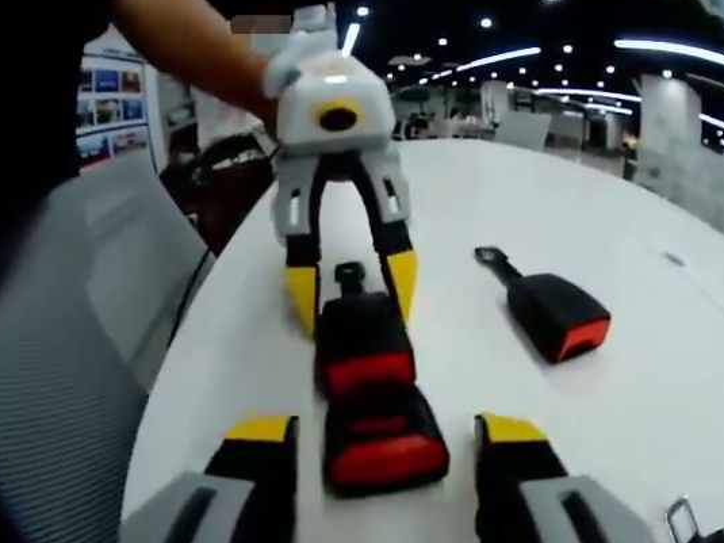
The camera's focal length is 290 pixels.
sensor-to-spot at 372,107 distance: 14.7cm
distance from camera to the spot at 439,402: 13.6cm
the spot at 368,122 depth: 15.3cm
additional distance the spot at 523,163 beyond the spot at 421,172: 11.2cm
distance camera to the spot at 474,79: 469.3cm
